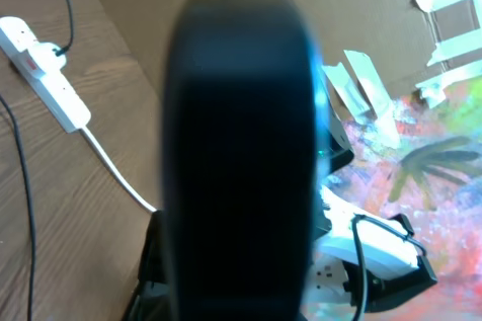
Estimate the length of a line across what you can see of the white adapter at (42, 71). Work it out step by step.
True size ≈ 7.0 cm
Edge pixels: (29, 82), (63, 56)
Apparent size = sqrt((63 - 29)^2 + (82 - 56)^2) = 43 px
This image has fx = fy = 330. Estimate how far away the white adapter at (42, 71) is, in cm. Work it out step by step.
Distance = focal length * true size / apparent size = 330 * 7.0 / 43 = 53.7 cm
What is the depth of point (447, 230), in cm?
111.7
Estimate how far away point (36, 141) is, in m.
0.516
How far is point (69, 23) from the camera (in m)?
0.712
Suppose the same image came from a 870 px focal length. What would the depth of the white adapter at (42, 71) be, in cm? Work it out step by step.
Distance = focal length * true size / apparent size = 870 * 7.0 / 43 = 141.6 cm
